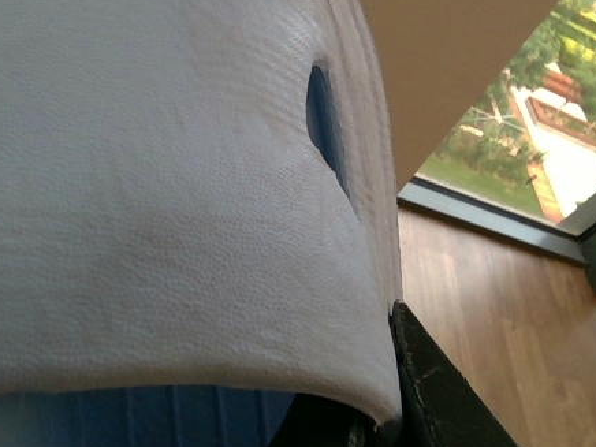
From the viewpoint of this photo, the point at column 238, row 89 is 0.075 meters away.
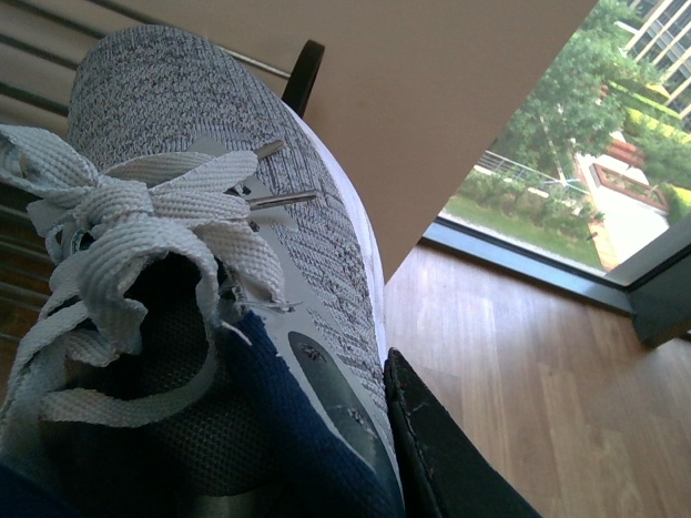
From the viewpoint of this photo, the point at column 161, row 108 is 0.126 meters away.
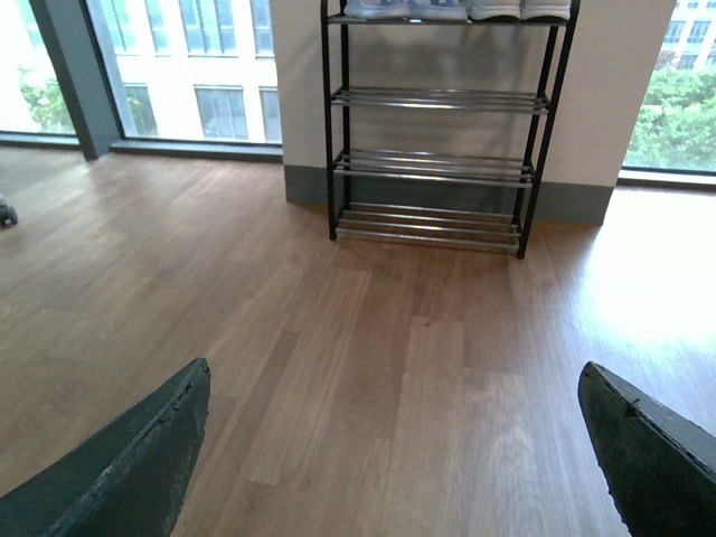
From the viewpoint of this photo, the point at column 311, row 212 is 1.339 meters away.
